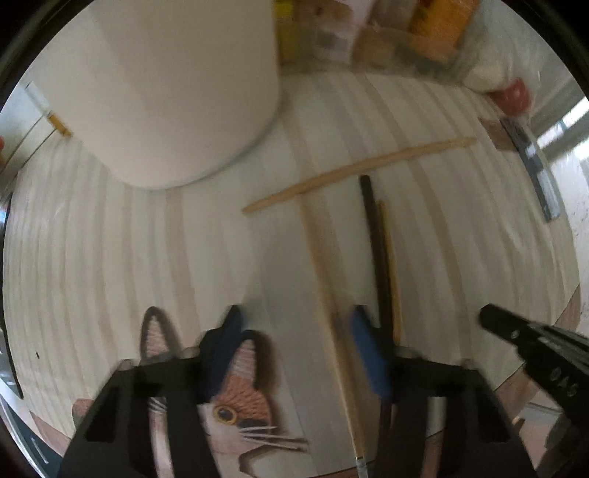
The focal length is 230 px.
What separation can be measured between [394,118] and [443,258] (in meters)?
0.12

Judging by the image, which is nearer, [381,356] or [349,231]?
[381,356]

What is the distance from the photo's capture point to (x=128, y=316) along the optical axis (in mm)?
118

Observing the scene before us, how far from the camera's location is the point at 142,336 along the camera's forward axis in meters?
0.12

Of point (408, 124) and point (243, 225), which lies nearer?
point (243, 225)

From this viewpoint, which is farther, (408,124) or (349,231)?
(408,124)

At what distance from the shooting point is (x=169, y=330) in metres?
0.12

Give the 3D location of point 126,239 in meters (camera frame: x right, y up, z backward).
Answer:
(-0.121, 0.007, -0.128)

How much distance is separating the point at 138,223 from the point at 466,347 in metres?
0.25

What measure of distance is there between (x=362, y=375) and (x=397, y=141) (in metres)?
0.17

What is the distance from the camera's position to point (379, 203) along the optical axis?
136mm

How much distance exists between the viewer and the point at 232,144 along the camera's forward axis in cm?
13.3

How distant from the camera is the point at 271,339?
0.390 ft

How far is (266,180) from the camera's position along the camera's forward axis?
13.7cm

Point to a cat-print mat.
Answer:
[221, 396]

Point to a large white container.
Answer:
(166, 92)

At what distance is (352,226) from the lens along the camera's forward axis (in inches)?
5.21

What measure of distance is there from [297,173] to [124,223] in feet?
0.43

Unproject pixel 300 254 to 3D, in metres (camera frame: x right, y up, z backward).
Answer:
(0.002, -0.003, -0.129)
